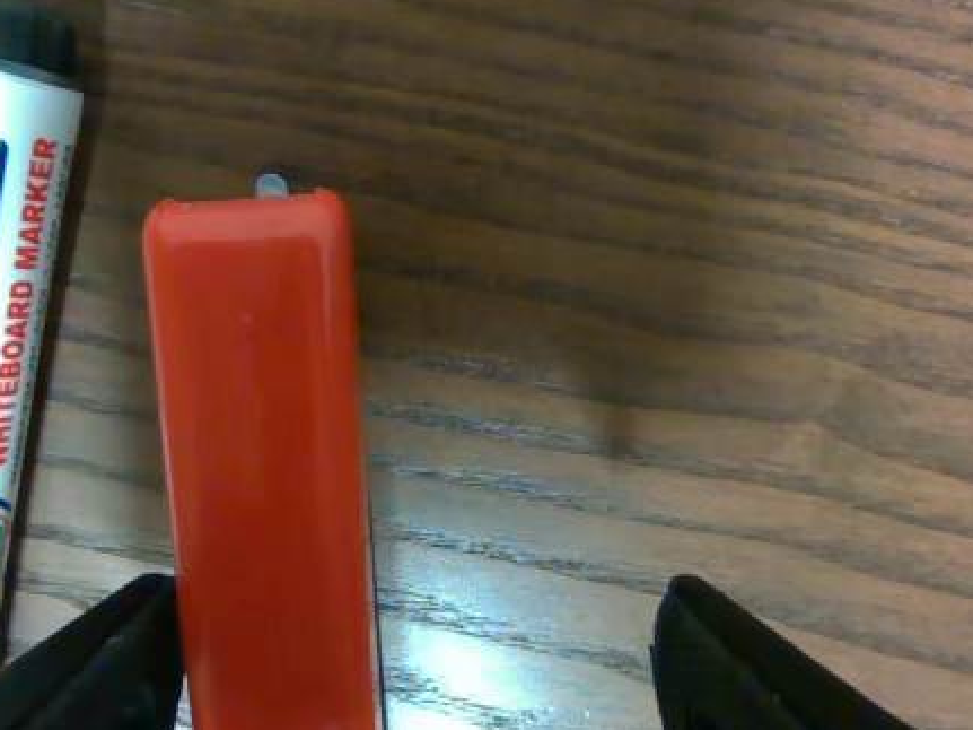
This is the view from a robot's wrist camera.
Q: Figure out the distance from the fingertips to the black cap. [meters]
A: approximately 0.086 meters
